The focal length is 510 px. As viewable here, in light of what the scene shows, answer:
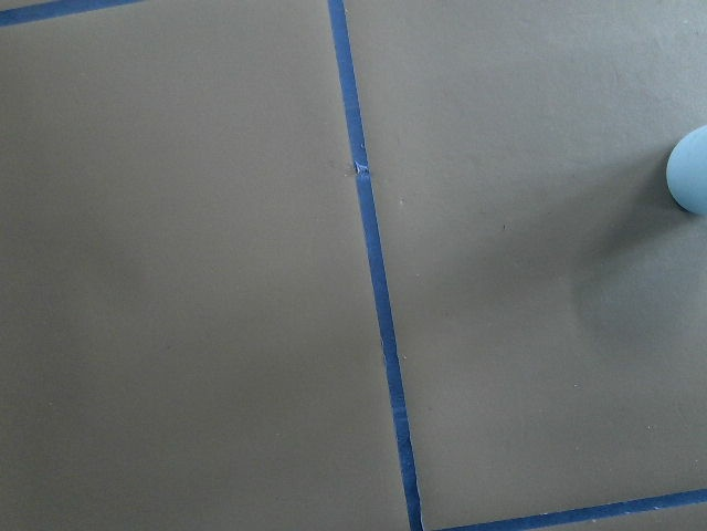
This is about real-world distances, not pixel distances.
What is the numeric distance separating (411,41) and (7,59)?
26.7 centimetres

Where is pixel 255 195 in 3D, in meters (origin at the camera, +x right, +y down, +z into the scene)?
(-0.066, -0.049, 0.345)

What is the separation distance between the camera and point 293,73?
337 mm

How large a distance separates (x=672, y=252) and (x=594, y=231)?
0.180 feet

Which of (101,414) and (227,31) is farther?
(101,414)

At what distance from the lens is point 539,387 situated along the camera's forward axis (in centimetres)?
35.6

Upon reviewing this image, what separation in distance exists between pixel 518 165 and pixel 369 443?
21.6 cm

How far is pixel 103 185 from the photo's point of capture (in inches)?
13.59

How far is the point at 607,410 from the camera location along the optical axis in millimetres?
357

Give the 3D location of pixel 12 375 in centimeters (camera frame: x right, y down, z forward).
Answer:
(-23.9, 7.5, 35.8)

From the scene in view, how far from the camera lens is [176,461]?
0.363 m

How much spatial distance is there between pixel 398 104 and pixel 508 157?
8.1 centimetres

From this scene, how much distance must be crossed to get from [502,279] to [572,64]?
14.7cm

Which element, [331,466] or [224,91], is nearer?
[224,91]

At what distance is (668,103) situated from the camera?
337 millimetres

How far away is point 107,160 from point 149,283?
0.283ft

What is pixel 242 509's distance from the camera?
0.366 m

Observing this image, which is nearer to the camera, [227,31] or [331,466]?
[227,31]

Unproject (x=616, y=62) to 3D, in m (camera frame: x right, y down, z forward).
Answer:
(0.172, -0.135, 0.335)

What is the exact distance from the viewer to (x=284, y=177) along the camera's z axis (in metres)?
0.344

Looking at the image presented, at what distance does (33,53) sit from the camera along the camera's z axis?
337 mm
